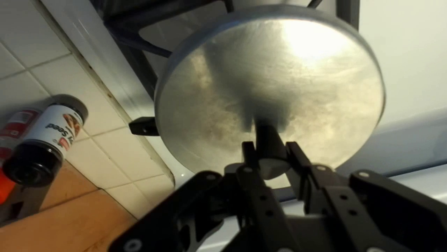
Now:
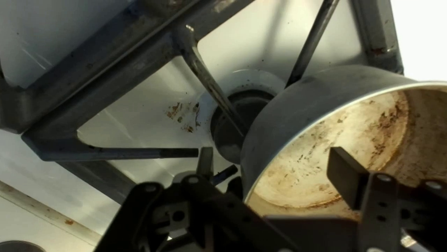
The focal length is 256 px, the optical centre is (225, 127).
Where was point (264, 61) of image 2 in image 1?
hidden
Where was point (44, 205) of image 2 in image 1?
[97, 76]
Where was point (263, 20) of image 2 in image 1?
out of view
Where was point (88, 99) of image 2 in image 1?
[154, 11]
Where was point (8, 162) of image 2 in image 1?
[88, 37]
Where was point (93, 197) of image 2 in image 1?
[131, 81]
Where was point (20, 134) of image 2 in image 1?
[103, 20]
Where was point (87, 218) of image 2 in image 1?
[121, 95]
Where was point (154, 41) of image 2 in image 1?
out of view
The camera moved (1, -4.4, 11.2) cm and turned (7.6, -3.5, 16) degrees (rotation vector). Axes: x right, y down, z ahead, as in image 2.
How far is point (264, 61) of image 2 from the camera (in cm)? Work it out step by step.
In image 1: hidden, so can't triangulate
Estimated depth ≈ 21.8 cm
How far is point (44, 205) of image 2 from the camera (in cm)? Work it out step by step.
In image 1: (97, 76)
Lens distortion: small
With the camera's turn undone = (97, 76) rotated by (-7.6, 3.5, -16) degrees = (113, 145)
Disparity in x = 113 - 44 = 69 px
Pixels from centre = 113 - 225 = -112 px
Depth = (focal length * move right - pixels from centre * move ahead) / disparity = (256 * 1 - (-112) * 11.2) / 69 = (256 - (-1254.4)) / 69 = 1510.4 / 69 = 21.9 cm
